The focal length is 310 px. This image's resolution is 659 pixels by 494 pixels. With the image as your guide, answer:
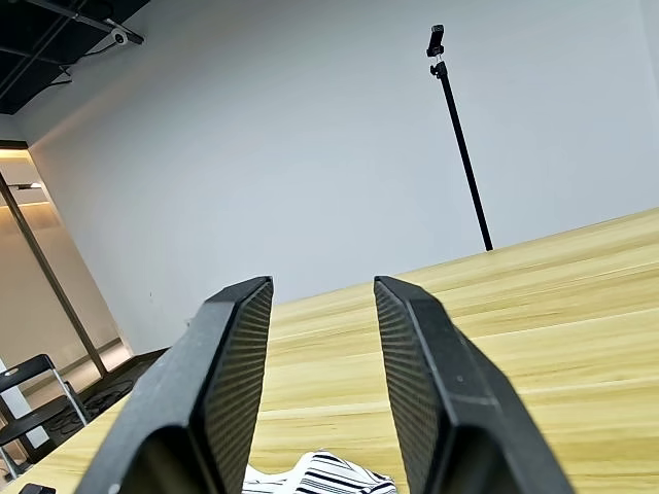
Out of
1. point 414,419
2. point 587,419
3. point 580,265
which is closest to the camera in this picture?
point 414,419

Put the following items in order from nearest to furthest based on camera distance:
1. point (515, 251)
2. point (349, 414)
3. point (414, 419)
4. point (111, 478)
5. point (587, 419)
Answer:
1. point (111, 478)
2. point (414, 419)
3. point (587, 419)
4. point (349, 414)
5. point (515, 251)

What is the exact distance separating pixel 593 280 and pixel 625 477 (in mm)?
369

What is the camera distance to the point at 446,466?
0.055 metres

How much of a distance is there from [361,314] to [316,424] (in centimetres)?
33.1

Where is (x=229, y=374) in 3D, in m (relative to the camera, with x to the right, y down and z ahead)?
(-0.022, 0.024, 0.068)

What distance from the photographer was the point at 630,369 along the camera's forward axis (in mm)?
321

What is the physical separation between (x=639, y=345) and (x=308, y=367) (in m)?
0.464

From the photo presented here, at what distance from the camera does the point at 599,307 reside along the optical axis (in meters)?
0.436

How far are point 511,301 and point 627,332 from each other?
0.176m

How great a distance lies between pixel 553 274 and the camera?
57.8 centimetres

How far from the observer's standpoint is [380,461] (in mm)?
335

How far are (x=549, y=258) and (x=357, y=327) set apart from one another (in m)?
0.420

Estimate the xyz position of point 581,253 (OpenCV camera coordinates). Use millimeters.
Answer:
(494, -22, 613)

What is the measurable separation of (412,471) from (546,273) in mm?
652

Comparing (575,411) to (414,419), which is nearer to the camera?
(414,419)

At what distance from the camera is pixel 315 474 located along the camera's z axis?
0.328 m

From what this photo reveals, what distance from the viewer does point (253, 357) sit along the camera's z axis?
8.0cm

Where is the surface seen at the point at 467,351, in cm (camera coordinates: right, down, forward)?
(2.8, 1.8, 6.4)

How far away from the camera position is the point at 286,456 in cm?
39.3

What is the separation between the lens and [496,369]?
0.200 ft

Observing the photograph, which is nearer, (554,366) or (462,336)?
(462,336)

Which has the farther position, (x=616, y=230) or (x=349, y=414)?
(x=616, y=230)
